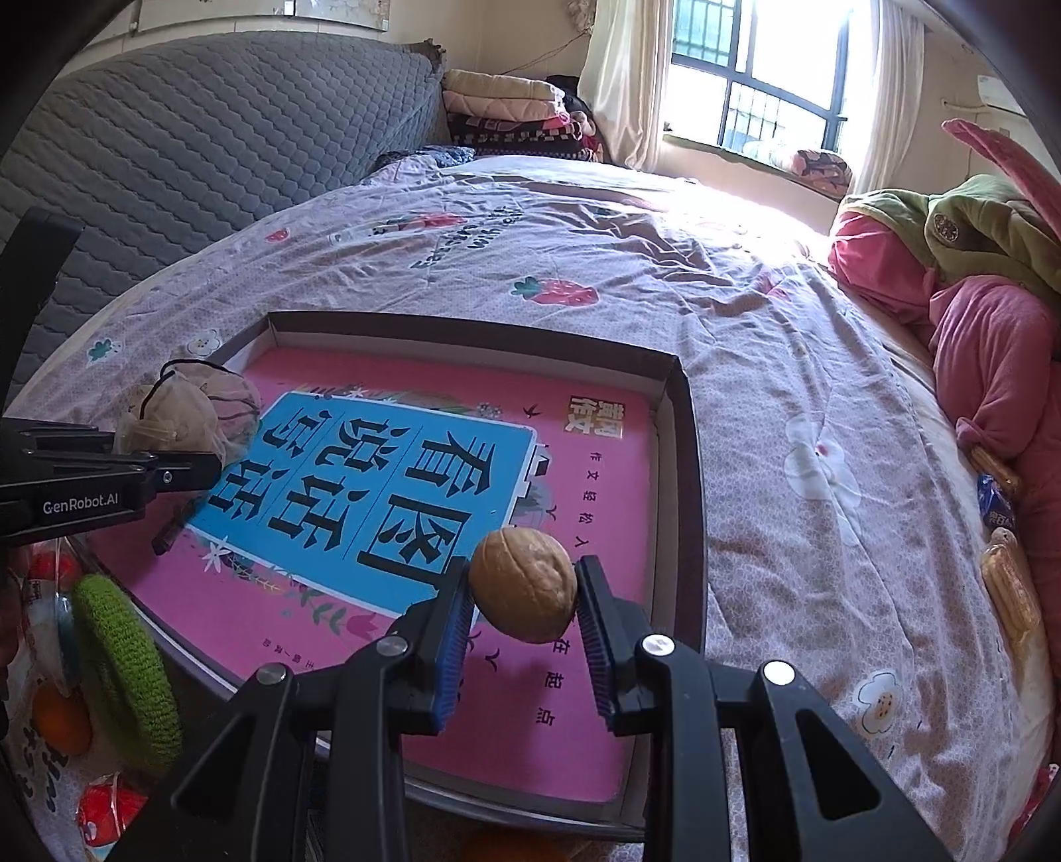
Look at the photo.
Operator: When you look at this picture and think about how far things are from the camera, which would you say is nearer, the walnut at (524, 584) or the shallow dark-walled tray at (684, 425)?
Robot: The walnut.
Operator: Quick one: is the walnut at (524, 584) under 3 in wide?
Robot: Yep.
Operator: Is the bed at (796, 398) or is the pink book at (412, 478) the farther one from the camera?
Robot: The bed.
